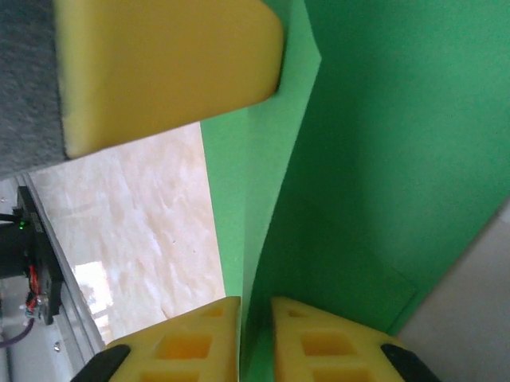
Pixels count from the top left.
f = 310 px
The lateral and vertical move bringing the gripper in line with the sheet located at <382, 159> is 2.8 cm right and 4.9 cm up.
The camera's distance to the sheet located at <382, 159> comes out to 7.0 cm.
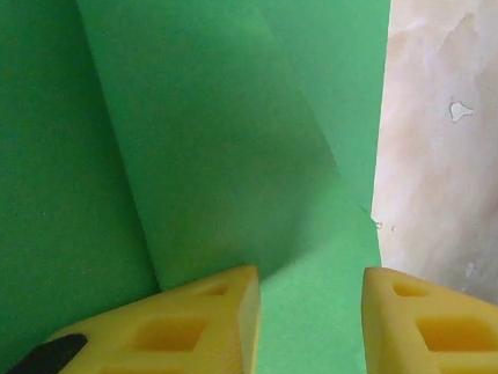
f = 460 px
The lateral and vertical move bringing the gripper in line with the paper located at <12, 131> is 3.9 cm left and 4.5 cm up.
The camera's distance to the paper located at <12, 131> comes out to 5.9 cm.
